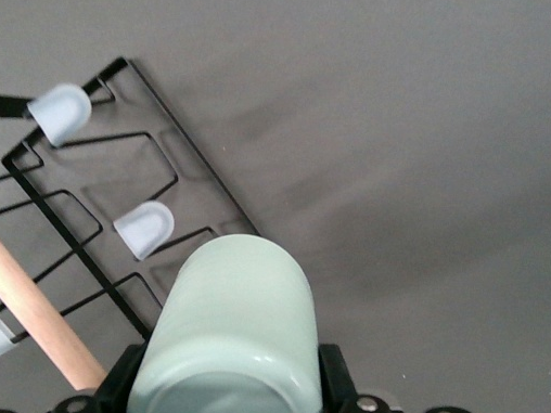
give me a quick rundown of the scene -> A smooth pale green cup-like item is at the bottom of the view, between dark gripper parts. A black wire rack with white caps and a light wooden rod are on the left. The background is a plain grey surface with soft shadows.
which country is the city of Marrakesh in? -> Marrakesh is in Morocco.
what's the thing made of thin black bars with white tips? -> a wire rack
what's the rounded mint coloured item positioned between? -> the dark gripper parts
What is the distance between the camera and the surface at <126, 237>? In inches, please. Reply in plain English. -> It's roughly 7.4 in from the lens.
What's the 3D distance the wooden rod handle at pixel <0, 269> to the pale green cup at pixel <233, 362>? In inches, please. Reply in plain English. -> Close to 4.5 in.
